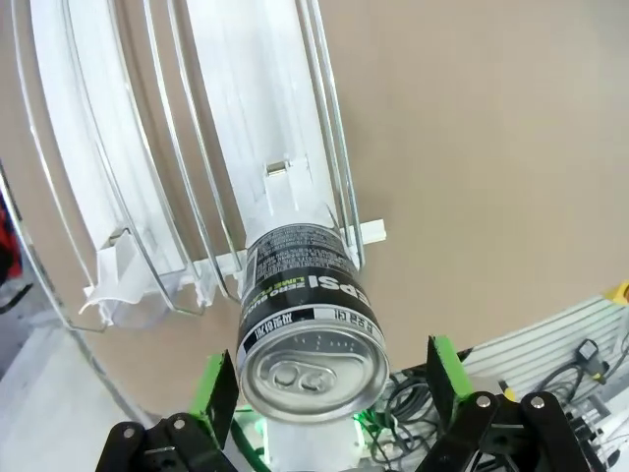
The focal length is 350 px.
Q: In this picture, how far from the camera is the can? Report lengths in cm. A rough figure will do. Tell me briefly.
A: Estimated at 12 cm.
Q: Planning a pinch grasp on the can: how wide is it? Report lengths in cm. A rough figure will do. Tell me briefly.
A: 5 cm, roughly.
